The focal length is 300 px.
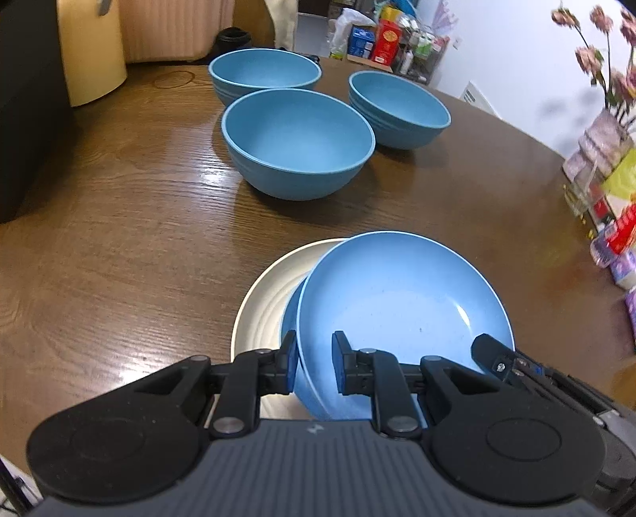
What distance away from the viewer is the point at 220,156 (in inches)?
12.87

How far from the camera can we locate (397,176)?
36.9cm

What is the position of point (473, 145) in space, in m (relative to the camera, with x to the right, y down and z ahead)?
(0.300, -0.232, 0.481)

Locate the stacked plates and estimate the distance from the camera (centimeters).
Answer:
(262, 302), 22.9 centimeters

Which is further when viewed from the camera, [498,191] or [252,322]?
[498,191]

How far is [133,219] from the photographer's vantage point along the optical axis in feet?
0.859

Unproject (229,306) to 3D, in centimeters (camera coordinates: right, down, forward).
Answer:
(-7.4, 3.4, 24.1)

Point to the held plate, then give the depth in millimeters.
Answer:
(402, 317), 192 millimeters

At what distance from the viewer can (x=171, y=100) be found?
0.375 meters

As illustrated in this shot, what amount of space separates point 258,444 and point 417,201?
0.352 metres

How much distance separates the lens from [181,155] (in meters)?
0.317

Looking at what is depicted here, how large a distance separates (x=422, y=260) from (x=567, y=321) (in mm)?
324

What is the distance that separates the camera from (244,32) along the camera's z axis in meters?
0.433

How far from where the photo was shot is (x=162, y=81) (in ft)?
1.325

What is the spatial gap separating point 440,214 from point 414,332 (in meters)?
0.218

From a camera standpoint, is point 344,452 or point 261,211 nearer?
point 344,452

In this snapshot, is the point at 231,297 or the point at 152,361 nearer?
the point at 152,361

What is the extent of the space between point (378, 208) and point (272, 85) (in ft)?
0.862

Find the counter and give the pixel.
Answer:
(119, 246)

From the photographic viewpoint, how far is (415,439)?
0.055 m
